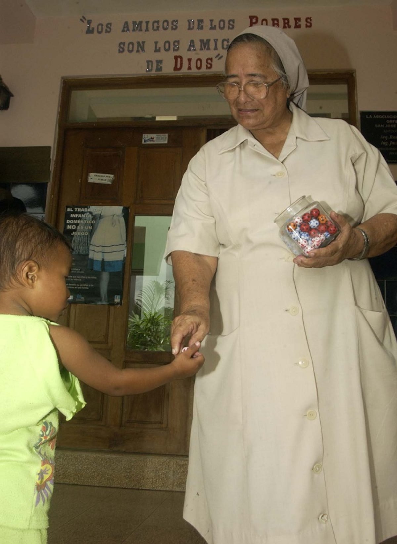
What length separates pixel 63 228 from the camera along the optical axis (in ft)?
11.3

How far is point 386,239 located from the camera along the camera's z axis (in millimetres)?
1173

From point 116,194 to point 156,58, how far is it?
42.8 inches

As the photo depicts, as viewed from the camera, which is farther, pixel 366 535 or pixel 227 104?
pixel 227 104

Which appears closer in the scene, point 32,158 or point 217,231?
point 217,231

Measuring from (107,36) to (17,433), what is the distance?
3.43 m

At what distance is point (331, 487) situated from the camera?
3.34 ft

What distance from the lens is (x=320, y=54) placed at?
341 cm

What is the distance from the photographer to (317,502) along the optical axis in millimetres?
1001

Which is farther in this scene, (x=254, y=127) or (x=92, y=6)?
(x=92, y=6)

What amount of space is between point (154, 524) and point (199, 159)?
1.68m

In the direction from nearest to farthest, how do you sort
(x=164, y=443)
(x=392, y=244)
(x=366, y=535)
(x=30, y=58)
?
(x=366, y=535) → (x=392, y=244) → (x=164, y=443) → (x=30, y=58)

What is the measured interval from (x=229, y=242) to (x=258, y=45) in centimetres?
58

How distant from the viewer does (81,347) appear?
3.49 ft

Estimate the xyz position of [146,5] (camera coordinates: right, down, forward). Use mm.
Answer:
(-393, -2011, 3572)

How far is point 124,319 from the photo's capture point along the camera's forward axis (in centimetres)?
329

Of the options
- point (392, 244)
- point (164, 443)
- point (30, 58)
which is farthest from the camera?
point (30, 58)

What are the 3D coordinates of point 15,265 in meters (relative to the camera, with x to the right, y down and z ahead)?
(-0.42, -0.02, 1.08)

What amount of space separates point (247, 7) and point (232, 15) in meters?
0.12

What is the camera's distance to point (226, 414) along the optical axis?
111cm

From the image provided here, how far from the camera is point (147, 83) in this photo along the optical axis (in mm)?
3605

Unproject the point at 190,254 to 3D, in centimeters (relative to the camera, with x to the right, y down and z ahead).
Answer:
(-2, -5, 126)

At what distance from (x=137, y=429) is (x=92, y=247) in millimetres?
1292
